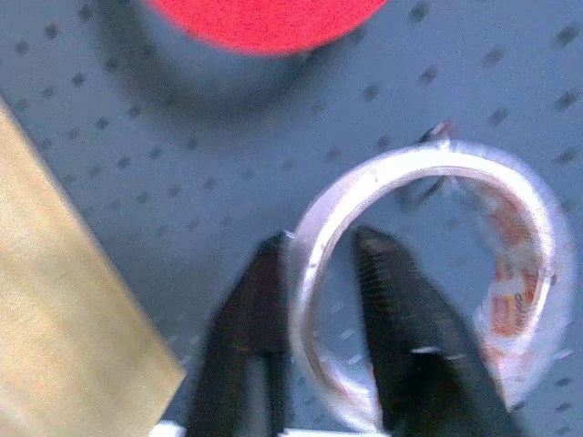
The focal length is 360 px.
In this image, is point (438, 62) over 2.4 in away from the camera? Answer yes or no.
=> yes
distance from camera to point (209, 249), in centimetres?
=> about 21.9 cm
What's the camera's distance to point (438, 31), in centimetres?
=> about 13.8 cm
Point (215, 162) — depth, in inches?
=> about 7.3 in
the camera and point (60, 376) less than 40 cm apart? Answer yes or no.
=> yes
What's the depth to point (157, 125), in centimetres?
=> about 18.5 cm
